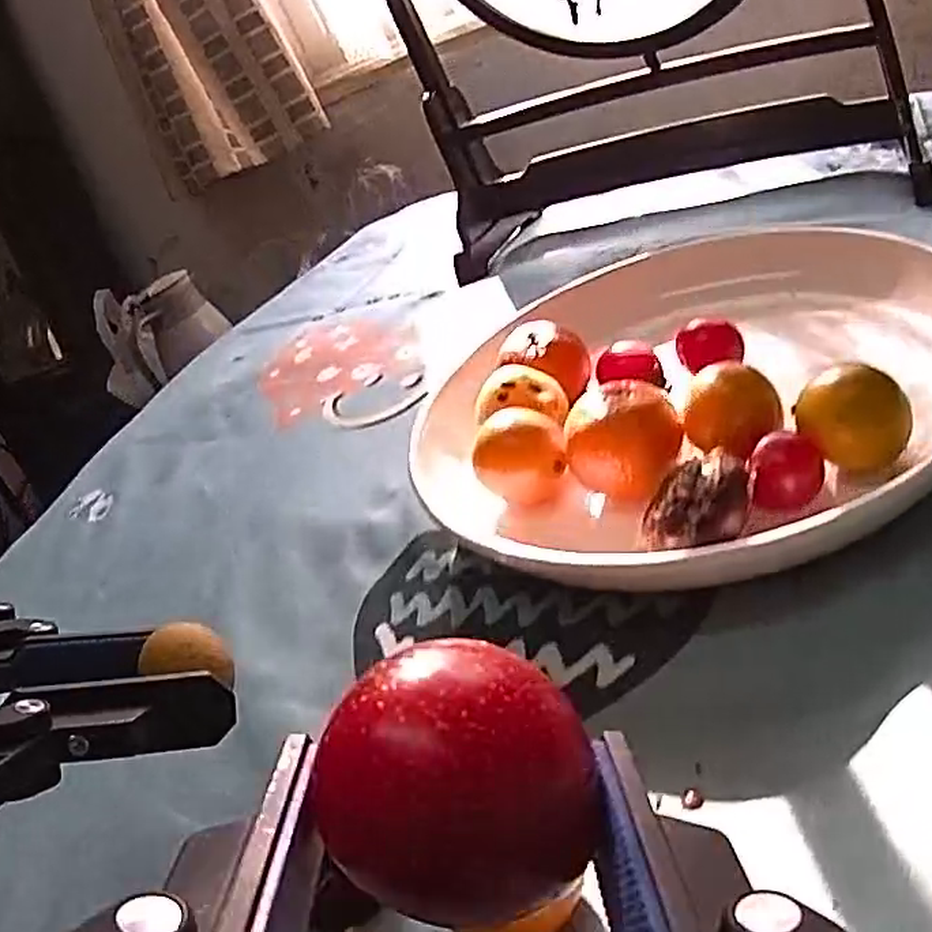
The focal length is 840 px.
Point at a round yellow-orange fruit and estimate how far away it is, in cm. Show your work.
Location: (620, 435)
Opposite edges: (598, 490), (646, 383)
Span in pixels = sqrt((646 - 598)^2 + (490 - 383)^2) = 117 px
Actual span ≈ 4.3 cm
Depth = focal length * actual span / span in pixels = 840 * 4.3 / 117 = 30.9 cm
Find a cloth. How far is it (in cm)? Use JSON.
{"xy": [908, 741], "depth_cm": 19.3}
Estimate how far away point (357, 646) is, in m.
0.32
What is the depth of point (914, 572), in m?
0.23
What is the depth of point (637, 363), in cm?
34.7
